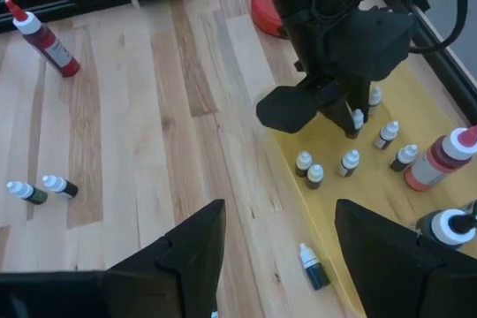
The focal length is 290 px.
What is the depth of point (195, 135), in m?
0.395
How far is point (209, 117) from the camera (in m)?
0.406
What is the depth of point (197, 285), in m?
0.072
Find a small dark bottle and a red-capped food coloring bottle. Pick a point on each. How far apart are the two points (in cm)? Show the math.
Small dark bottle: at (21, 189), depth ≈ 33.5 cm
Red-capped food coloring bottle: at (34, 29), depth ≈ 38.2 cm
Offset in the image plane ≈ 21.1 cm
Depth offset = 38.2 − 33.5 = 4.7 cm
Straight-line distance = √(offset in the image plane² + depth offset²) = √(21.1² + 4.7²) = 21.6 cm
